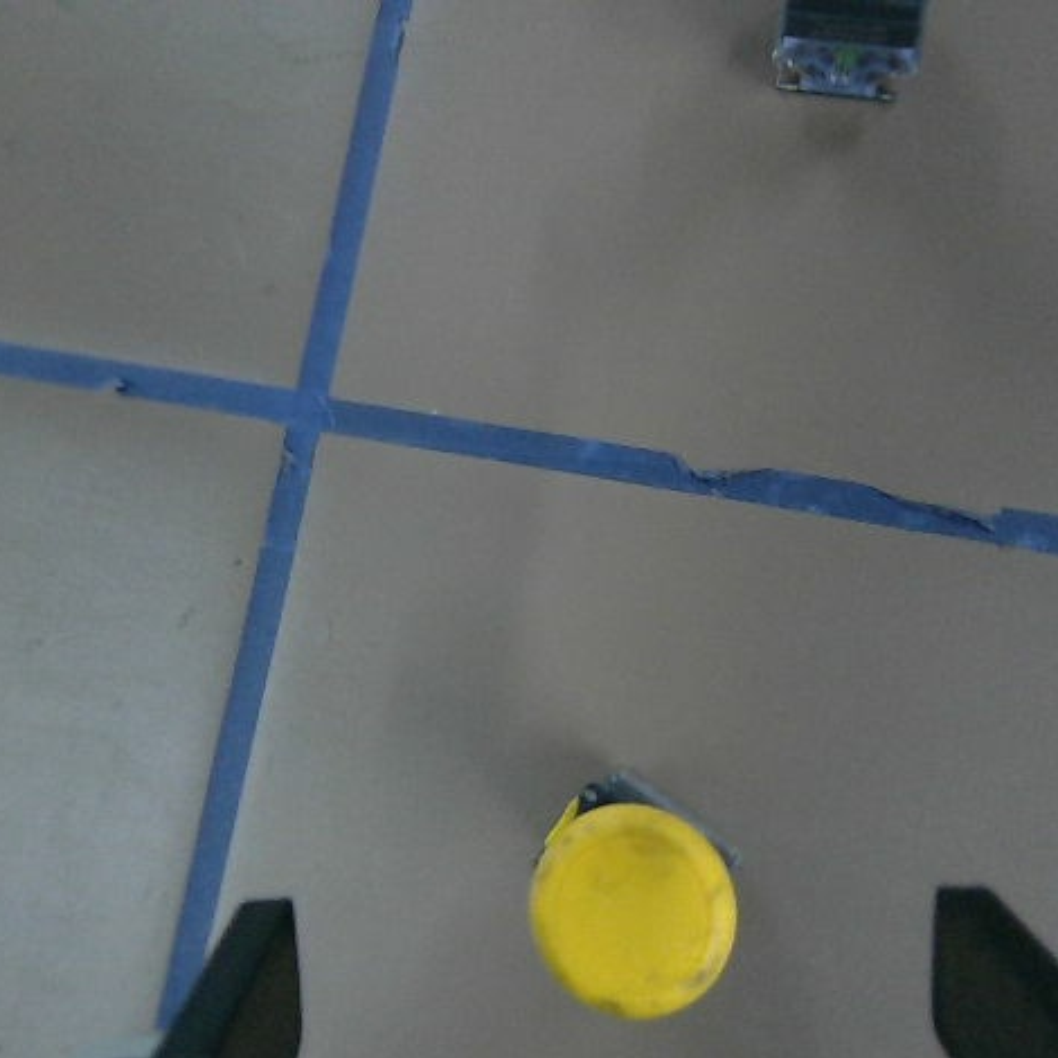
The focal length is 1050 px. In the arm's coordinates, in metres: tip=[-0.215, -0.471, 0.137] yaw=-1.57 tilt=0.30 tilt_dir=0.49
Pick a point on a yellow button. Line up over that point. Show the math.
Yellow button: at (633, 910)
Going straight down, the gripper lands at: (630, 860)
Error right in the image ~ 0.001 m
Error up in the image ~ -0.009 m
Image right, in the arm's axes = (cos(yaw), sin(yaw)) = (cos(-1.57), sin(-1.57)) = (0.001, -1.000)
Image up, in the arm's axes = (-sin(yaw), cos(yaw)) = (1.000, 0.001)
Move = error right * image right + error up * image up = 0.001 * (0.001, -1.000) + (-0.009) * (1.000, 0.001) = (-0.009, -0.001) m
Target = tip + move = (-0.215, -0.471) + (-0.009, -0.001) = (-0.224, -0.472) m
Distance to move = sqrt((-0.009)**2 + (-0.001)**2) = 0.009 m
Lined up before moving (within 0.02 m)? 0.009 < 0.02, so yes
